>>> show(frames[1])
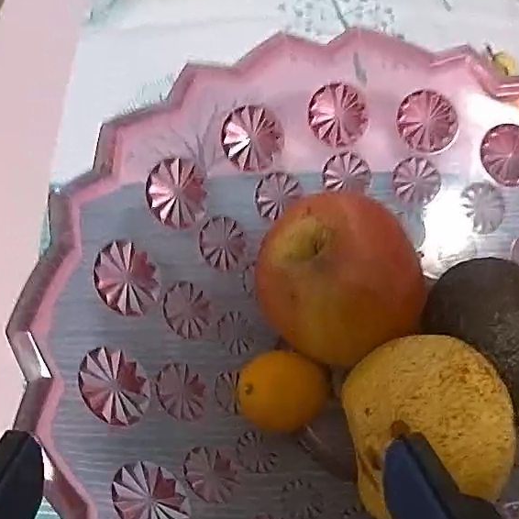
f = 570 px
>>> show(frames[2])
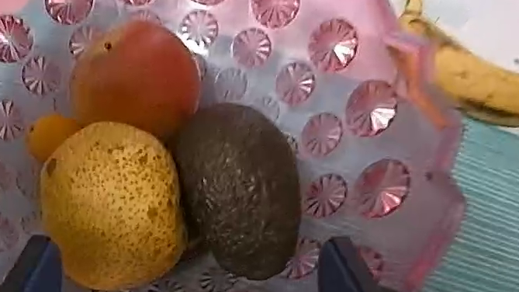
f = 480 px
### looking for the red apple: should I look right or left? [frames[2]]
left

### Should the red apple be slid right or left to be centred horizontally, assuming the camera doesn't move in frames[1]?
left

